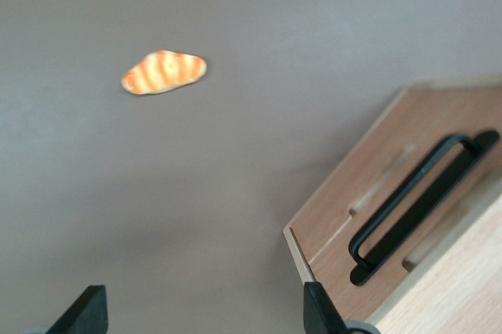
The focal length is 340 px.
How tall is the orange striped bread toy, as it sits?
I'd say 3.8 centimeters.

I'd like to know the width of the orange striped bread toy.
6.2 centimeters

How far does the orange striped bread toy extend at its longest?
Best guess, 13.5 centimeters.

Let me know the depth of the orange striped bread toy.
It's roughly 53.0 centimeters from the lens.

